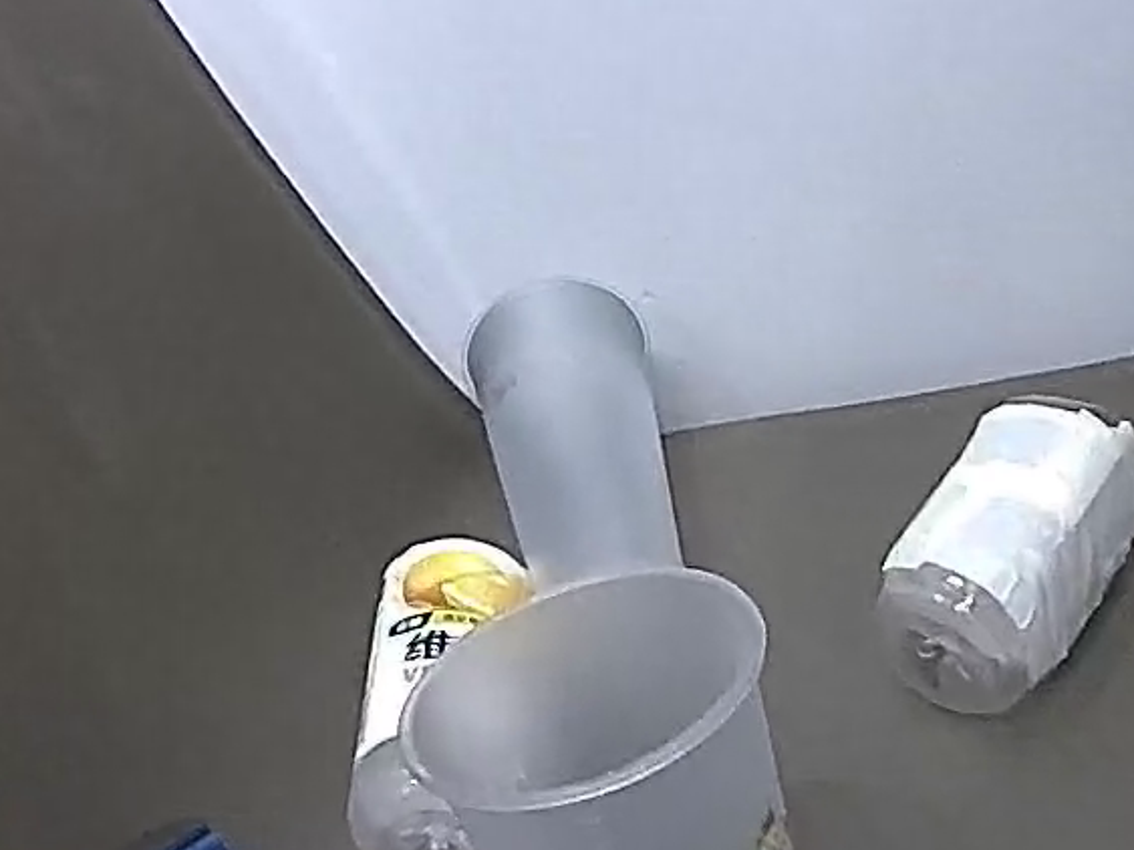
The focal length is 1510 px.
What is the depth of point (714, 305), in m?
0.661
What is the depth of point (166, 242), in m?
0.554
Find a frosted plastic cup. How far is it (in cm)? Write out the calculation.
Pixel: (554, 357)
Edges: (490, 443), (657, 415)
Apparent size = √((657 − 490)² + (443 − 415)²) = 169 px
Physical size ≈ 7.3 cm
Distance from the camera = focal length × physical size ÷ apparent size = 1510 × 7.3 ÷ 169 = 65.2 cm
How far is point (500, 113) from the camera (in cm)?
62.7
